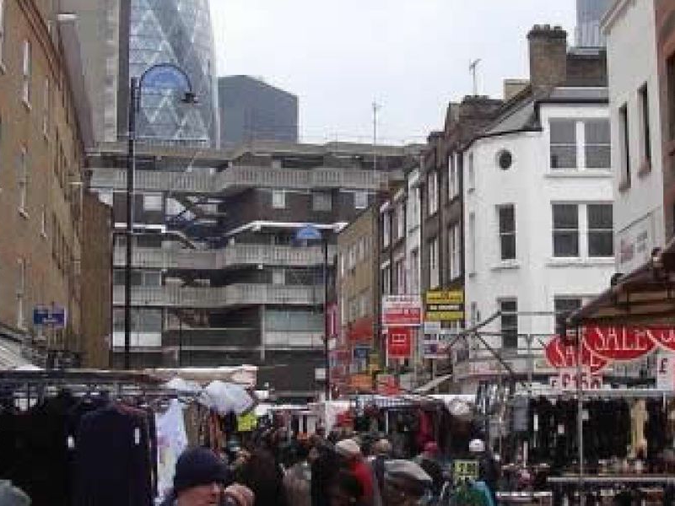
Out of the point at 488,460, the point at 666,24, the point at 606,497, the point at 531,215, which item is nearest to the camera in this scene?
the point at 606,497

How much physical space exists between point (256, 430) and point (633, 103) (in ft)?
32.8

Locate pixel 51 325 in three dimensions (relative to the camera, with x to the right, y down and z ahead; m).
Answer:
(-7.18, 1.84, 34.56)

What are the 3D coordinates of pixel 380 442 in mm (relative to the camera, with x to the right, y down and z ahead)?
(486, 2103, 14974)

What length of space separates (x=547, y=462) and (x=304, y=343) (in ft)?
216

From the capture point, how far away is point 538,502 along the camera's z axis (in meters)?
14.2

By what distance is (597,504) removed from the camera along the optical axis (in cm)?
1253

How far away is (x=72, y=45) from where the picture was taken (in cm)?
4218

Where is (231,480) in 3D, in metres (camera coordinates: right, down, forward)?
(-0.87, 1.88, 11.25)

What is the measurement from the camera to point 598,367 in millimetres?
16108

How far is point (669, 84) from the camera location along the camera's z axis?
2374cm

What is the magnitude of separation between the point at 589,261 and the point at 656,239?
15658mm

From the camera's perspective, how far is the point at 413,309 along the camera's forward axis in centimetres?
3536

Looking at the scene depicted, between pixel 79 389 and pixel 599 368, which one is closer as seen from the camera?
pixel 79 389

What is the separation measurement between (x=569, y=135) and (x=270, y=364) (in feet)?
135

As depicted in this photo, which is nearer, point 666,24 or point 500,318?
point 666,24

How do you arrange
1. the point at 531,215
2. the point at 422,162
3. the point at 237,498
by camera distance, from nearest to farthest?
the point at 237,498 → the point at 531,215 → the point at 422,162

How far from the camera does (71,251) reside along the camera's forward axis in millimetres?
49086

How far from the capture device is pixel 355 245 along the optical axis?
2642 inches

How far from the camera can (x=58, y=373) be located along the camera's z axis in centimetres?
1016

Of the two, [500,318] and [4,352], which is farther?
[500,318]

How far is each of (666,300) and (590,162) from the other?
33.3 metres

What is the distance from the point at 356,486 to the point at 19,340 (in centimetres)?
2268
